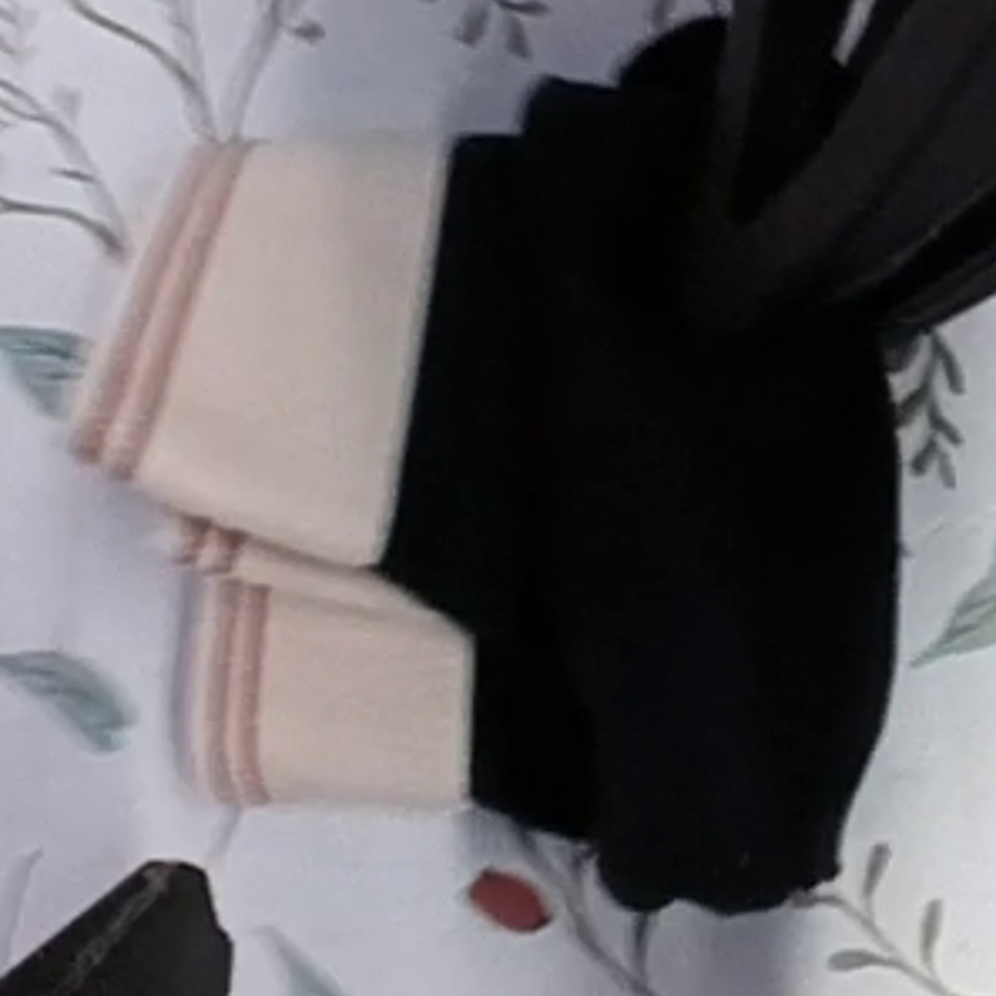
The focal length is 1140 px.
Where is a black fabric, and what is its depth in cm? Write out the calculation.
Location: (715, 477)
Opposite edges: (536, 479), (895, 472)
Apparent size = √((895 − 536)² + (479 − 472)²) = 359 px
True size ≈ 4.1 cm
Depth = focal length × true size ÷ apparent size = 1140 × 4.1 ÷ 359 = 13.0 cm
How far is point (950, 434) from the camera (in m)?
0.157
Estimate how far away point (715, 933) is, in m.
0.137
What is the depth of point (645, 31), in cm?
17.1
